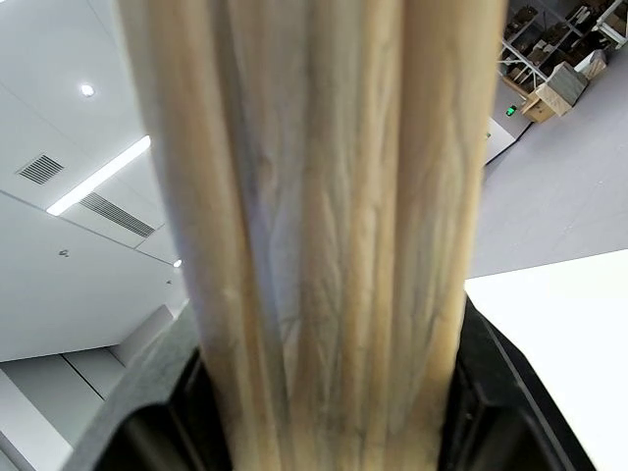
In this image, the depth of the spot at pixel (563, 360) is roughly 34 cm.
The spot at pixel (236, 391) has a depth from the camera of 6 cm.
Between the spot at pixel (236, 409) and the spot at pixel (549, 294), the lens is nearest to the spot at pixel (236, 409).
